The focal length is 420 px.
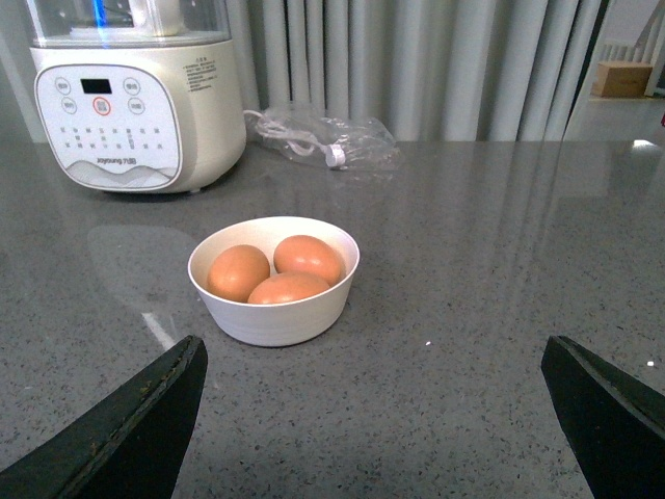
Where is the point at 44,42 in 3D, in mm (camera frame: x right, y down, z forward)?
(-285, -210, 404)

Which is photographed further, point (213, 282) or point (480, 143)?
point (480, 143)

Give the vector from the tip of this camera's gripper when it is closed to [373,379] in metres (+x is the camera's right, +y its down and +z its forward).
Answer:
(0.016, 0.053, 0.150)

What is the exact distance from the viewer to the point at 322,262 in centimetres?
29.6

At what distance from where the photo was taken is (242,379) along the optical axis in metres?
0.252

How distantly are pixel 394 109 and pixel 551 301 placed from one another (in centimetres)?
48.4

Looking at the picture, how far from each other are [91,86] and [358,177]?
12.52 inches

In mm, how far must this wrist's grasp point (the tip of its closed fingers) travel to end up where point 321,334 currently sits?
190

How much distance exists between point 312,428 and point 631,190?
500 mm

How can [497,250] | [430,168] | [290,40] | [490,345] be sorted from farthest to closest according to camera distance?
[290,40]
[430,168]
[497,250]
[490,345]

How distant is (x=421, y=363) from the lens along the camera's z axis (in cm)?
26.2

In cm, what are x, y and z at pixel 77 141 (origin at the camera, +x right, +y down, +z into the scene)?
(-27.4, -12.0, 43.8)

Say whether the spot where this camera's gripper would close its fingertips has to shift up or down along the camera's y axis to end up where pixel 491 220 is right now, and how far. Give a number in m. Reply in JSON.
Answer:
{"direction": "up", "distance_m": 0.058}

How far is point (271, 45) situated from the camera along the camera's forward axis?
2.070 ft

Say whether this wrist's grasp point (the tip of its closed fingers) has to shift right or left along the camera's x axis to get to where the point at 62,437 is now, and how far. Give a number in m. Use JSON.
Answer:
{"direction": "left", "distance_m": 0.052}

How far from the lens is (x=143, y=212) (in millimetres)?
465

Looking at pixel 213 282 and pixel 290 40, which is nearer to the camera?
pixel 213 282

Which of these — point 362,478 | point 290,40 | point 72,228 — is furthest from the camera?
point 290,40

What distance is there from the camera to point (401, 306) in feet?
1.028

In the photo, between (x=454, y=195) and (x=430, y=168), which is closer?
(x=454, y=195)

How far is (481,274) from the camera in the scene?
0.349 meters

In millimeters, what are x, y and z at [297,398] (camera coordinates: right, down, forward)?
(-21, 83, 239)

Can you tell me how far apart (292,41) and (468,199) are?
37.0 cm

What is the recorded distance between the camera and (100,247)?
39.6 cm

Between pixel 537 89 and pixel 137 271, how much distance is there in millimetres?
655

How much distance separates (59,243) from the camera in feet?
1.330

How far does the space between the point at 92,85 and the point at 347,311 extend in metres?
0.337
